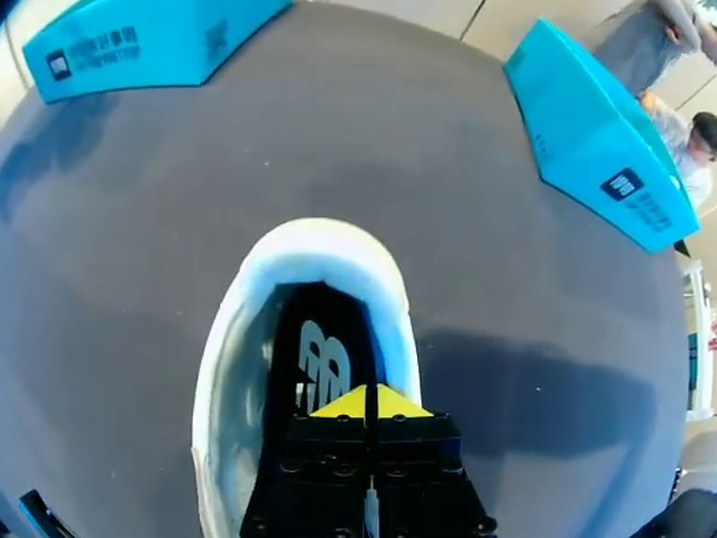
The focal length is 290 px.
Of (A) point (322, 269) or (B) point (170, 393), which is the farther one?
(B) point (170, 393)

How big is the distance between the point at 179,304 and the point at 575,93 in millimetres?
448

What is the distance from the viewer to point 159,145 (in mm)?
199

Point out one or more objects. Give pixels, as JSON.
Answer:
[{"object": "dark insole", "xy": [318, 356]}]

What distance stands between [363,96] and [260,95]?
106 mm

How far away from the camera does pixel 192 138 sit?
0.208 metres

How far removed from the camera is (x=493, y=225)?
246 mm

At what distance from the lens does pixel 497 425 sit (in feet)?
0.610

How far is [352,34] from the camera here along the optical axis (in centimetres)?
31.8

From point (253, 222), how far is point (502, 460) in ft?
0.892

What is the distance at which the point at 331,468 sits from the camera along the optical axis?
0.063 meters

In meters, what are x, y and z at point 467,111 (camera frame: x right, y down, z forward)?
(0.132, -0.197, 0.301)

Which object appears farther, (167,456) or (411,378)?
(167,456)

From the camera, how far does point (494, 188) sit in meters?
0.264

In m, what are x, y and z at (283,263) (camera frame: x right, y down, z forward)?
(-0.021, -0.002, 0.078)

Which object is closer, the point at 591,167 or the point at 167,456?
the point at 167,456

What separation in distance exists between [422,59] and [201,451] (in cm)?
46.5

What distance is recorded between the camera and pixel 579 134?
226 millimetres
